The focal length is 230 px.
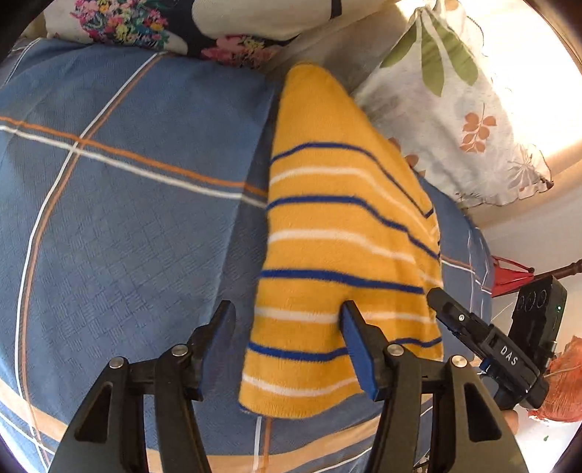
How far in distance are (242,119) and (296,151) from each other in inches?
3.05

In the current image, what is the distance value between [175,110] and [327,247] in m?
0.163

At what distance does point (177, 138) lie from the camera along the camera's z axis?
0.146 m

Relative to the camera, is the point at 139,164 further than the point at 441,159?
No

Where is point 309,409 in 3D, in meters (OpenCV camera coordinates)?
(0.010, 0.087, 0.090)

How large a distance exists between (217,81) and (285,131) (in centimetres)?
10.6

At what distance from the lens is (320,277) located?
11.0 cm

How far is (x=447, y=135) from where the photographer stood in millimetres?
245

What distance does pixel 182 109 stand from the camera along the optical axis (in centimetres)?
15.3

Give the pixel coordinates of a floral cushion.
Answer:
(122, 23)

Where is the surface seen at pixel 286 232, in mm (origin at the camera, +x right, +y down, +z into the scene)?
(-3, -2, 124)

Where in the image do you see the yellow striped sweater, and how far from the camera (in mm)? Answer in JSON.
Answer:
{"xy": [337, 263], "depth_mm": 113}

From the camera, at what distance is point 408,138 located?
0.287m

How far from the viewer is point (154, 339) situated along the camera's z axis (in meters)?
0.106

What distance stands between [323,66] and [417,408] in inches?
14.27

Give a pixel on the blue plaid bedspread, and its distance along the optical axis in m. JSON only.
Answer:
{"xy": [122, 237], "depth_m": 0.112}

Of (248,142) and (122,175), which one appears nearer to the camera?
(122,175)

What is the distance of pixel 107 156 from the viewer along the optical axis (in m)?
0.115

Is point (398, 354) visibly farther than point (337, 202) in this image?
No

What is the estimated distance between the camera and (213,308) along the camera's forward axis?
0.427 feet
